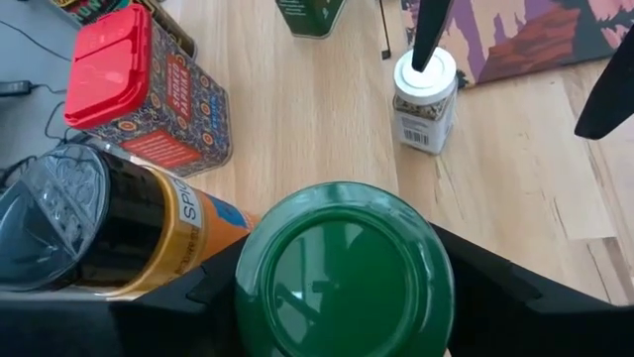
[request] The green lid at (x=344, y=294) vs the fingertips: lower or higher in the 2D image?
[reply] Lower
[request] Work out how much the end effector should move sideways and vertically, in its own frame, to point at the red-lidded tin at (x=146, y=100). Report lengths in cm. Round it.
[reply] Left 9 cm; up 4 cm
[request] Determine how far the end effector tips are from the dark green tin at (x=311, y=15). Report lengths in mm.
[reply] 162 mm
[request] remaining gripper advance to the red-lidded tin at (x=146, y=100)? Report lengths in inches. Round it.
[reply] 2 in
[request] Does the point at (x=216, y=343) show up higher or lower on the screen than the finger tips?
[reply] Lower
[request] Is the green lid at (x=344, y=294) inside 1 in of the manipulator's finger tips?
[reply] No
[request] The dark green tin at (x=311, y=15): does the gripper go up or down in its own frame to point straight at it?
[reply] Up
